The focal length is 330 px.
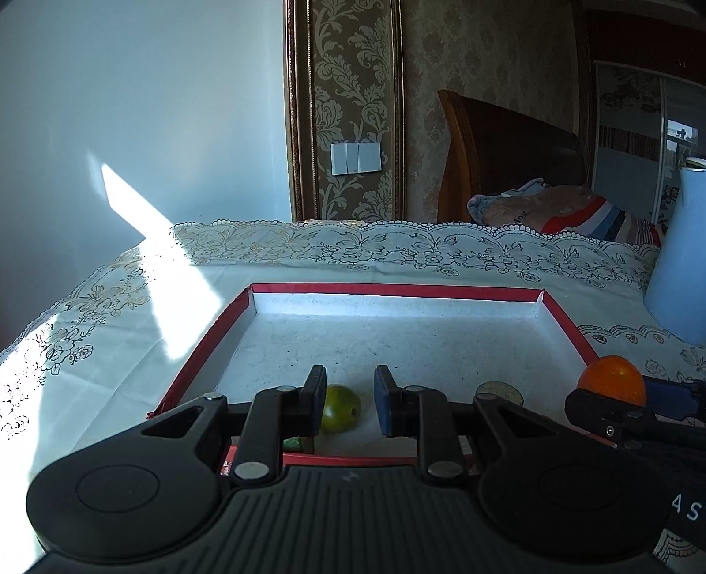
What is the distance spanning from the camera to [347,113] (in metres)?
0.829

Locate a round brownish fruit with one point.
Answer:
(499, 393)

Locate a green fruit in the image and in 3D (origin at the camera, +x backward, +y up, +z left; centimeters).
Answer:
[340, 409], at (-19.9, -7.2, 0.6)

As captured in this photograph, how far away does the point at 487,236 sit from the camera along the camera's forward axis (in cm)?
54.9

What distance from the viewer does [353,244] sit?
0.526 m

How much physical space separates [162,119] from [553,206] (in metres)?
1.414

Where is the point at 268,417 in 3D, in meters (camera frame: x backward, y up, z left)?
(-0.084, -0.034, 0.022)

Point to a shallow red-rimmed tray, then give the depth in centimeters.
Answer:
(397, 292), 32.6 centimeters

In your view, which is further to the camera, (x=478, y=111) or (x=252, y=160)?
(x=478, y=111)

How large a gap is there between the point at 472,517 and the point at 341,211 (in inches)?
37.24

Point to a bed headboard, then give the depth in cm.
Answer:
(508, 146), 125.4 cm

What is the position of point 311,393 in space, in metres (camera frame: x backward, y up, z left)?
(-0.113, -0.035, 0.013)

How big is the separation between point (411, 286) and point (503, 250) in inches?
10.82

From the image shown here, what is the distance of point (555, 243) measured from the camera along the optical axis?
0.522 m

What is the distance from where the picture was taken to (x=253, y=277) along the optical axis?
0.425m

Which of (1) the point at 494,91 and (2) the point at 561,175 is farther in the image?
(2) the point at 561,175

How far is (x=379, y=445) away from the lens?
0.663 ft

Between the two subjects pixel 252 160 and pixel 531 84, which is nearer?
pixel 252 160

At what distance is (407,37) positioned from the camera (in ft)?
2.866

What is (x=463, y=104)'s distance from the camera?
1.064 meters

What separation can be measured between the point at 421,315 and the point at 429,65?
109.4 centimetres
